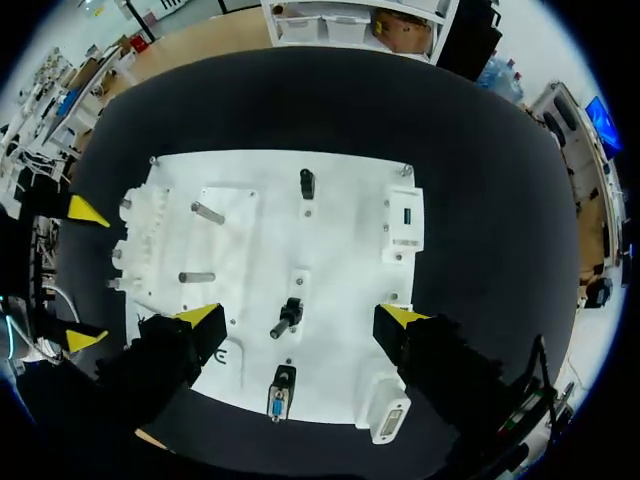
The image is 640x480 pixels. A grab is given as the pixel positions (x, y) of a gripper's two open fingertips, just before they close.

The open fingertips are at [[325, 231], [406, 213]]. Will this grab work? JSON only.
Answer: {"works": false, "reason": "finger_hits_object"}

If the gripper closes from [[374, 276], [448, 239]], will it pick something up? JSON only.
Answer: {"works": false, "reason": "slips"}

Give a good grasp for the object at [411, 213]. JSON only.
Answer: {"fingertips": [[368, 218], [428, 223]]}

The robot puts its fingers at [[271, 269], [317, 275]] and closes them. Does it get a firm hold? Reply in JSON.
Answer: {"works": false, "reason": "misses"}

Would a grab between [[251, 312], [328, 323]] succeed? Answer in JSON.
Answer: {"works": true}

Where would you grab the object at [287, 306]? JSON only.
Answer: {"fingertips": [[267, 307], [313, 325]]}

